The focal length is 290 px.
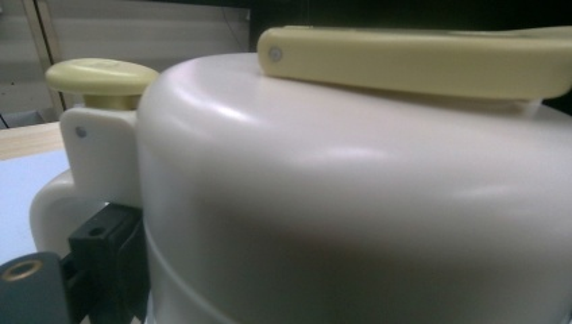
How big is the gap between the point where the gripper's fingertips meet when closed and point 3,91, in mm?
1377

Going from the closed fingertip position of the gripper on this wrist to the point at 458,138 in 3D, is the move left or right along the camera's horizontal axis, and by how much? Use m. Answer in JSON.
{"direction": "right", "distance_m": 0.020}

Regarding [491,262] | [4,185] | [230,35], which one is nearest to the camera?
[491,262]

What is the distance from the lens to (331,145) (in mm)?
47

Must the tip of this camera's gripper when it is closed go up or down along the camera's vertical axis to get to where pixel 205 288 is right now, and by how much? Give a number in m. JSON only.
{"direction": "down", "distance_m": 0.018}

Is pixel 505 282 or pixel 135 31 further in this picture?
pixel 135 31

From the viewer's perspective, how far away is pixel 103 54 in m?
1.17

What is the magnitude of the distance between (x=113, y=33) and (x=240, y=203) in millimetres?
1399

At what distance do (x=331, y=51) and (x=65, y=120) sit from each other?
0.07 m

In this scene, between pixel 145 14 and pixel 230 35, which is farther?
pixel 230 35

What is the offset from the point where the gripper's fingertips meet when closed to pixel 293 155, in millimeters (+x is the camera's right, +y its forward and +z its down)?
(-8, -67, -8)

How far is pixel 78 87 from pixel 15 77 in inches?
53.03

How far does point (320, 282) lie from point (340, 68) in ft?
0.14

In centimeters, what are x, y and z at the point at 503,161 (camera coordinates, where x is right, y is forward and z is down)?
(3.4, 4.6, 0.0)

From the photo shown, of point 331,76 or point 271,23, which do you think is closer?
point 331,76

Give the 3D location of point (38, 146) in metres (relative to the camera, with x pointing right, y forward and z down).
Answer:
(-0.249, 0.291, -0.016)

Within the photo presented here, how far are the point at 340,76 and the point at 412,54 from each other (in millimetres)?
15

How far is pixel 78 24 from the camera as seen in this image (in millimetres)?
1077

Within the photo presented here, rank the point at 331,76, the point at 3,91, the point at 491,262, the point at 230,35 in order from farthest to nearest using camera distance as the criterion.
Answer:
the point at 230,35
the point at 3,91
the point at 331,76
the point at 491,262

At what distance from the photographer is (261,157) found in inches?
1.85

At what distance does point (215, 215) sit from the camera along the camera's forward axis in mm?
50

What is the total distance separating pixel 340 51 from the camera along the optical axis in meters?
0.06

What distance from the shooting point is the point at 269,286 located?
0.170 feet

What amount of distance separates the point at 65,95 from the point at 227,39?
741 millimetres

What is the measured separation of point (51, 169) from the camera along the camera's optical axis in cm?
23.1

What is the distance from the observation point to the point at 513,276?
0.142ft

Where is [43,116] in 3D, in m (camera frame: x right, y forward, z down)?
(-0.985, 1.180, -0.185)
